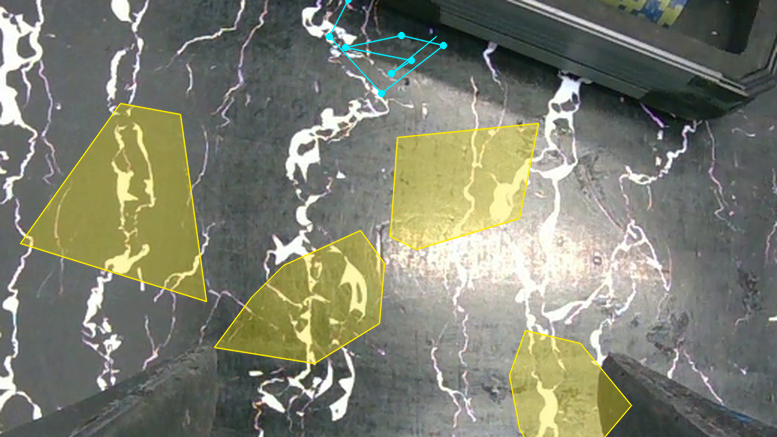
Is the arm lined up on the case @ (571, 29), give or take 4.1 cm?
no
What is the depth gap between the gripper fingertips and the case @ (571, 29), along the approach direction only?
About 20.3 cm.
